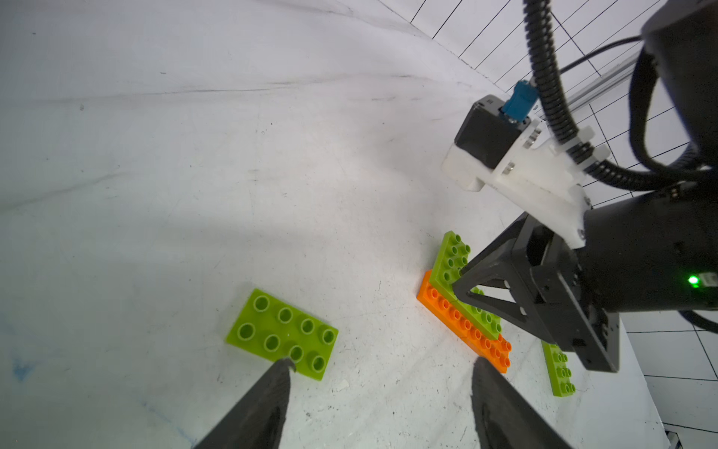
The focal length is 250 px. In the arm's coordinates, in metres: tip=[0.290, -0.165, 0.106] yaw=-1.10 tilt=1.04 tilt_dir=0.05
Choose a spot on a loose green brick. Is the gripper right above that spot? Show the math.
Loose green brick: pixel (282, 334)
Going straight down, the gripper lands at: (296, 362)
Offset right in the image ~ -0.009 m
Offset up in the image ~ 0.015 m
Image right, in the arm's axes = (cos(yaw), sin(yaw)) = (cos(-1.10), sin(-1.10)) = (0.454, -0.891)
Image up, in the arm's axes = (-sin(yaw), cos(yaw)) = (0.891, 0.454)
Move = offset right * image right + offset up * image up = -0.009 * (0.454, -0.891) + 0.015 * (0.891, 0.454) = (0.009, 0.015) m
Goal = tip + move = (0.290, -0.165) + (0.009, 0.015) = (0.299, -0.150) m
Length of the move = sqrt(0.009**2 + 0.015**2) = 0.017 m
Lined up (within 0.02 m)? 0.017 < 0.02, so yes
